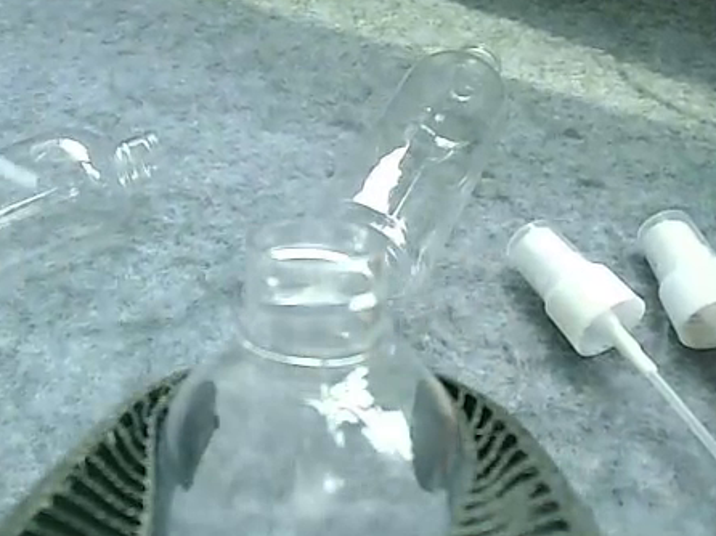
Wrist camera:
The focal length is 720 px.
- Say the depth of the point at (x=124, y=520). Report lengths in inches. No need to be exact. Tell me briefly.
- Depth: 3 inches.
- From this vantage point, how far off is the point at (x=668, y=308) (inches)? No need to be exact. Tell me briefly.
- Close to 9 inches.
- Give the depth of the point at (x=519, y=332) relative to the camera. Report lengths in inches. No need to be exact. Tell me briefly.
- Roughly 9 inches.
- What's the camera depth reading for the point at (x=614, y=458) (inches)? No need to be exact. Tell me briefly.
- Estimated at 8 inches.
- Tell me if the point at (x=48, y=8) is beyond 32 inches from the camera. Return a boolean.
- False
